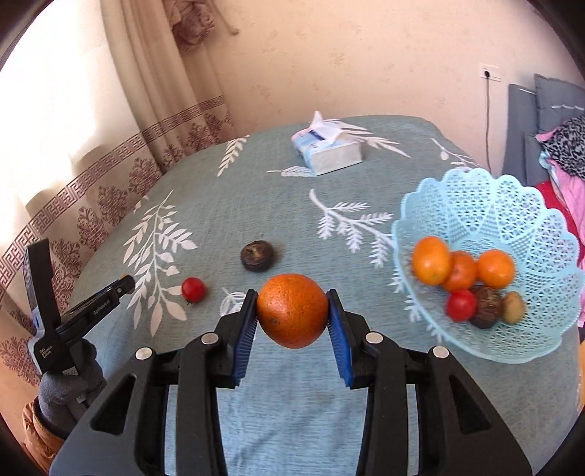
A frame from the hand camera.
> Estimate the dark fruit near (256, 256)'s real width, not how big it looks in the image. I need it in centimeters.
3.8 cm
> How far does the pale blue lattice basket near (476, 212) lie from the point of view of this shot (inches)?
7.7 in
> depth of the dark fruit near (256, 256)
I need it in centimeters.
24.1 cm
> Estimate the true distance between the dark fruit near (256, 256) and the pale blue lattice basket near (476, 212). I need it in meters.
0.263 m
